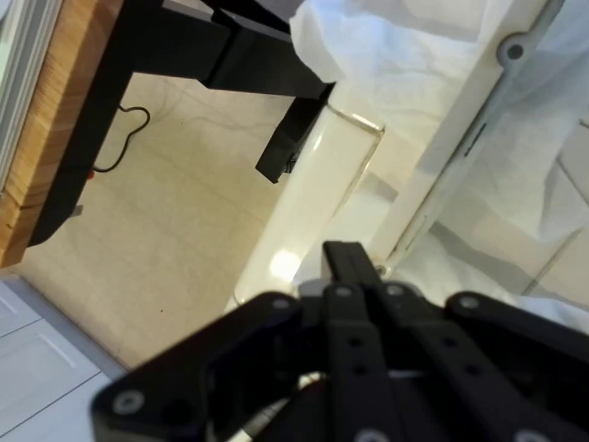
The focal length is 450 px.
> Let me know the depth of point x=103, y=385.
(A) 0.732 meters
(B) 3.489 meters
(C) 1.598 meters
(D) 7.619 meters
C
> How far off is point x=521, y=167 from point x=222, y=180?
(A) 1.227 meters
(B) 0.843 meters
A
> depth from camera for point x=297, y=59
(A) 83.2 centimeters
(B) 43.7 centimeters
A
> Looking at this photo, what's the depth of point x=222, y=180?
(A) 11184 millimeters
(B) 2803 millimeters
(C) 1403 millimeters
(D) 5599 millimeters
C
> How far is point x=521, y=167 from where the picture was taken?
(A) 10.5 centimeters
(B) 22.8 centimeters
B
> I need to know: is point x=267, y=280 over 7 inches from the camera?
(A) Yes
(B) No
A
